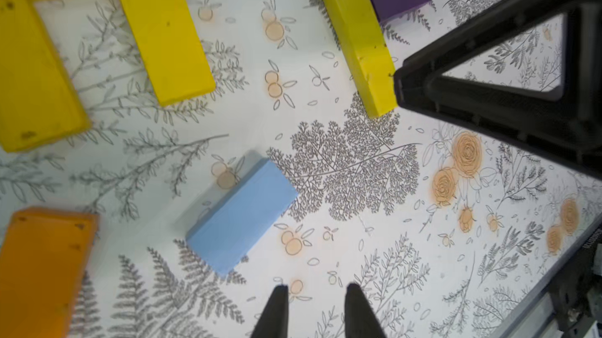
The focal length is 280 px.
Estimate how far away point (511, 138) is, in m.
0.120
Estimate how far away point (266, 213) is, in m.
0.163
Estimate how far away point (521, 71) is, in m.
0.300
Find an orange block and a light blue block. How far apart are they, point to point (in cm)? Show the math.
Orange block: at (23, 324), depth ~ 11.7 cm
Light blue block: at (245, 214), depth ~ 15.8 cm
Gap across the image ~ 9.0 cm
Depth gap = 15.8 - 11.7 = 4.1 cm
Total distance = sqrt(gap across the image**2 + depth gap**2) = sqrt(9.0**2 + 4.1**2) = 9.9 cm
